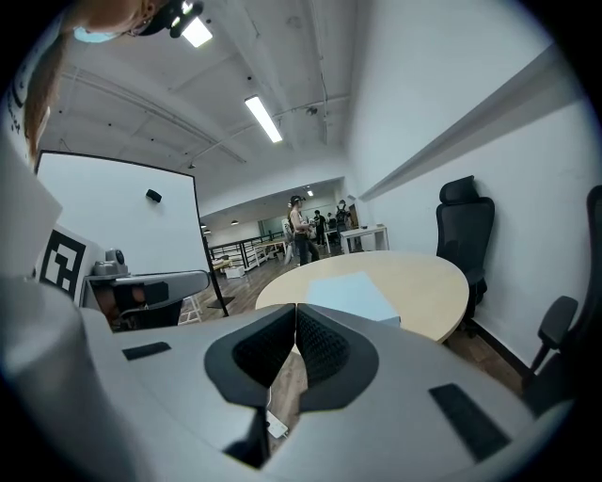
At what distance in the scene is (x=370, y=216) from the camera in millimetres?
3119

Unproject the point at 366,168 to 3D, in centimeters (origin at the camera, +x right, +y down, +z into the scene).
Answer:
(123.1, -118.0, 222.4)

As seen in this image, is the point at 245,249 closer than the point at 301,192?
Yes

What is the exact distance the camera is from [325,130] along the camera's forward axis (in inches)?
106.62

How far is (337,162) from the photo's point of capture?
11.246ft

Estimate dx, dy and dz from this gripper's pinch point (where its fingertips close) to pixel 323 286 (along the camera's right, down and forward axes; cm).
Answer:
(11.1, 14.8, 42.9)

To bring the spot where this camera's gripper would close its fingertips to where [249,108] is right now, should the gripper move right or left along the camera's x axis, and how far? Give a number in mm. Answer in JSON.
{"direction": "left", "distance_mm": 649}

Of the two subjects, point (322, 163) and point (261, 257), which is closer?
point (322, 163)

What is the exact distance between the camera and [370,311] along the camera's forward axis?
12.17 inches

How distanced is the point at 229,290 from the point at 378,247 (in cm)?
342.7

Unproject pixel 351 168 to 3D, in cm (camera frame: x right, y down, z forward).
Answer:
(134.2, -166.3, 316.4)

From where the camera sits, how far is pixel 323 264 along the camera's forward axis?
1.04 metres

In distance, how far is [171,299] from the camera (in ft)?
0.36

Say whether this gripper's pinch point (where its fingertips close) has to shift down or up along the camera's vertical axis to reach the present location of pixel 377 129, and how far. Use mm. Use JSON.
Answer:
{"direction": "up", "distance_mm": 1404}

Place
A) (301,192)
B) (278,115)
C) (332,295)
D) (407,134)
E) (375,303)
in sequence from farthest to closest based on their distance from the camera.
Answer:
(301,192) → (278,115) → (407,134) → (332,295) → (375,303)

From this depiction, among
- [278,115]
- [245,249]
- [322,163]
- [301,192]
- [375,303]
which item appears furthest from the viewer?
[301,192]

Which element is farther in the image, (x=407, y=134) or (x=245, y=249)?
(x=245, y=249)

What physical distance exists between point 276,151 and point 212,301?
4.11m

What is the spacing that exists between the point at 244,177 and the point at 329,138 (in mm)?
2682

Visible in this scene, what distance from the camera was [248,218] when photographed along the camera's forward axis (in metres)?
4.90

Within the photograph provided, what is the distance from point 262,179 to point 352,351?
4319 millimetres

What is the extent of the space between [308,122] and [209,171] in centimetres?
362.3

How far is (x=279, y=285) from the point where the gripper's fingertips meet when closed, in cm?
72.9

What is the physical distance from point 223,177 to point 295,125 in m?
2.84

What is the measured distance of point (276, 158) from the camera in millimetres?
3763

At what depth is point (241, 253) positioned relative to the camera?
434.1cm

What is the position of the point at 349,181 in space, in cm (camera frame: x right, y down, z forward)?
(134.9, -139.5, 337.2)
